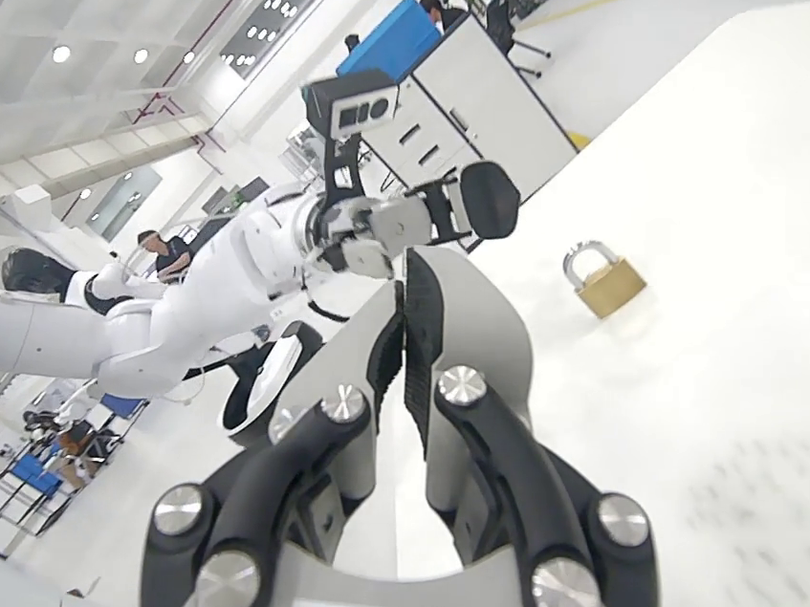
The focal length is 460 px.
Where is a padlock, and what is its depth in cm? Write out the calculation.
Position in the image: (613, 285)
Opposite edges: (577, 294), (621, 258)
Apparent span = √((621 − 577)² + (294 − 258)²) = 57 px
Real span ≈ 4.1 cm
Distance from the camera = focal length × real span ÷ apparent span = 460 × 4.1 ÷ 57 = 33.1 cm
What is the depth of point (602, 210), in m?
0.454
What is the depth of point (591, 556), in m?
0.065
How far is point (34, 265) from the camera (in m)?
2.193
